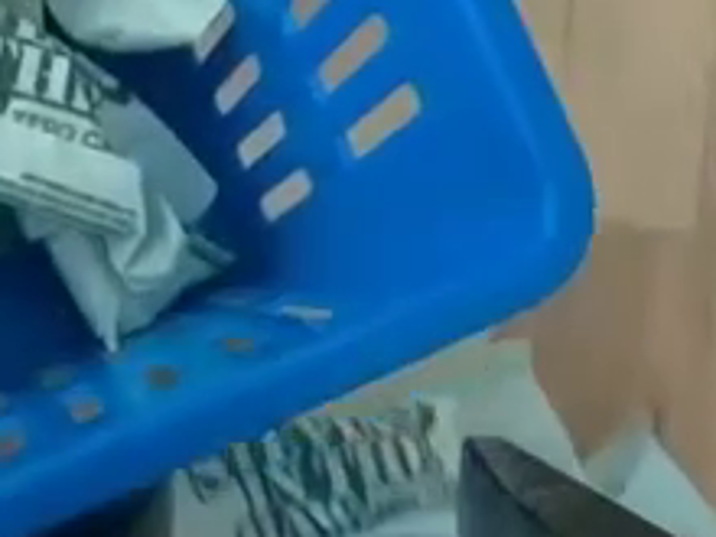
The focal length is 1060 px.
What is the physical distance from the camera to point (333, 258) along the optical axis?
10.7 centimetres

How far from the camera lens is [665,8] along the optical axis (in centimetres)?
16.3

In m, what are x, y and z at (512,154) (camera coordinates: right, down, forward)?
(0.011, -0.009, 0.083)

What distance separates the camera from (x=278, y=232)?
0.12 meters

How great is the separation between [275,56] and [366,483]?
5.6 cm

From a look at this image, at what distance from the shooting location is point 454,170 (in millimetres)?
89

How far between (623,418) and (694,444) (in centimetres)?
1.1

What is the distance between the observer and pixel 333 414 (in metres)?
0.14

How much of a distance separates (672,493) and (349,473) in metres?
0.05

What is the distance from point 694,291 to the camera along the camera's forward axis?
0.15 meters

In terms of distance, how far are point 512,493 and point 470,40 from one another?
0.04m

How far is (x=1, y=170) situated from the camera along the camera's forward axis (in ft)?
0.34

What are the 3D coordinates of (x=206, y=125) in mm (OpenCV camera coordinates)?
(-18, -17, 124)

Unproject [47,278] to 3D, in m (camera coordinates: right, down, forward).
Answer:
(-0.038, 0.001, 0.127)

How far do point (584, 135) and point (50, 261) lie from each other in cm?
7.7

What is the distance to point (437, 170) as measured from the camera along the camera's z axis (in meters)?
0.09

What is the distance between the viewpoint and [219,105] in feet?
0.40
